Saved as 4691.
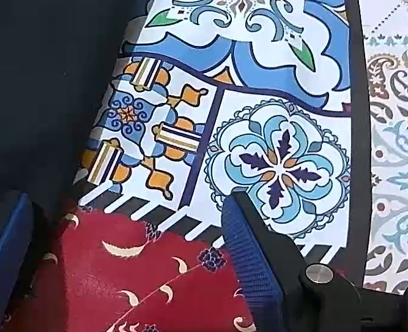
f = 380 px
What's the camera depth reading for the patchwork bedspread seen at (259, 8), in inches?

About 7.3 in.

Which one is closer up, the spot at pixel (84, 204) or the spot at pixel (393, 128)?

The spot at pixel (84, 204).

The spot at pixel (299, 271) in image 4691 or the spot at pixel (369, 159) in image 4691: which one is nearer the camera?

The spot at pixel (299, 271) in image 4691.

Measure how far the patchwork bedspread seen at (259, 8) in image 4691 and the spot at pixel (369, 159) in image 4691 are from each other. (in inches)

About 3.8 in.

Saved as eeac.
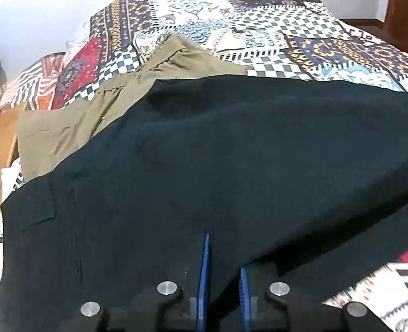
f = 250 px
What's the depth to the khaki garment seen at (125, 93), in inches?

About 13.2 in.

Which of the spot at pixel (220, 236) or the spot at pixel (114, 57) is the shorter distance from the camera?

The spot at pixel (220, 236).

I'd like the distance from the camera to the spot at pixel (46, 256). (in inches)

About 7.4 in.

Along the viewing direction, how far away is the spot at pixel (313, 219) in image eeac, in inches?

About 5.2 in.

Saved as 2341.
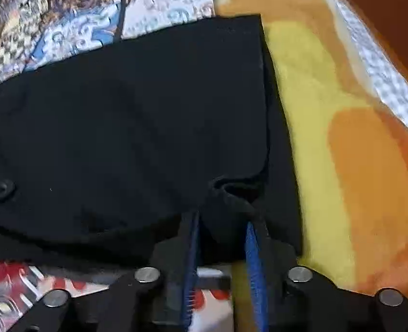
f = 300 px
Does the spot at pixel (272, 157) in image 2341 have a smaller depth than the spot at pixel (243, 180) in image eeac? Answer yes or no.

Yes.

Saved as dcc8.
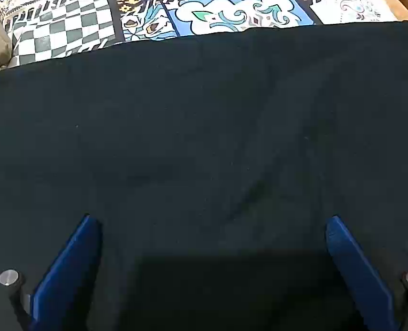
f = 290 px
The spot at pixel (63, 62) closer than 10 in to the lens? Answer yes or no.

Yes.

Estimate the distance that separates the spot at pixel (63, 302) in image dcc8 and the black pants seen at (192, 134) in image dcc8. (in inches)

About 3.5 in.

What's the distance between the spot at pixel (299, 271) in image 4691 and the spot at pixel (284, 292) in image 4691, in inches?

About 0.3 in.

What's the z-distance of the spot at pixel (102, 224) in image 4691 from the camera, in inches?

About 5.0 in.

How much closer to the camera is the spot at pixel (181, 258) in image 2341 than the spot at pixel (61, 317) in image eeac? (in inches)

2.4 in.

